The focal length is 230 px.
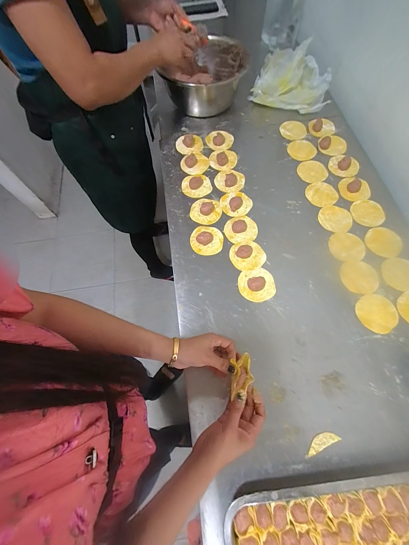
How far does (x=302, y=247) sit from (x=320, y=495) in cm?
45.7

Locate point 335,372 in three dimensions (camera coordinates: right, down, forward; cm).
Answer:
(25.8, 19.7, 45.0)

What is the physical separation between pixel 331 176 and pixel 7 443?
786 millimetres

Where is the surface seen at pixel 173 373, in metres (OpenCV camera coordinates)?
(-0.151, 0.502, 1.133)

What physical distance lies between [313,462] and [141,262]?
1.22 metres

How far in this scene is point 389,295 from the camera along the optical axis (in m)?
0.50

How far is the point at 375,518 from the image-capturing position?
1.121 ft

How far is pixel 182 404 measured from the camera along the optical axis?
1115mm

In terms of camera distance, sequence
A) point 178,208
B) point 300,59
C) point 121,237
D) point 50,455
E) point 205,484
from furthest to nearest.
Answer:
1. point 121,237
2. point 300,59
3. point 178,208
4. point 205,484
5. point 50,455

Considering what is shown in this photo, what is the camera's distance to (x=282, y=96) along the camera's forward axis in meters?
0.72

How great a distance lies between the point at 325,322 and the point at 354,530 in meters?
0.31

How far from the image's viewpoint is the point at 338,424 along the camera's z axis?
1.362 feet

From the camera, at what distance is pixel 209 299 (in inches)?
20.38

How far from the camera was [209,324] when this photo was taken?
49.2cm

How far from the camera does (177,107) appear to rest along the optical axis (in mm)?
745

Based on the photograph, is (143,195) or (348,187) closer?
(348,187)

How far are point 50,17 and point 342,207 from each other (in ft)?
2.26

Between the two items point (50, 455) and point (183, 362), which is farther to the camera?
point (183, 362)

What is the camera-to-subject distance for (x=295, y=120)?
723 millimetres

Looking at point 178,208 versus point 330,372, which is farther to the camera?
point 178,208

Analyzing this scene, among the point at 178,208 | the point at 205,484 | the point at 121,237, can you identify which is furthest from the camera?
the point at 121,237

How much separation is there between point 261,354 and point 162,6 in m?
0.88

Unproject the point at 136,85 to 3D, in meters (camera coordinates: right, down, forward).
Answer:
(-0.157, -0.432, 0.529)
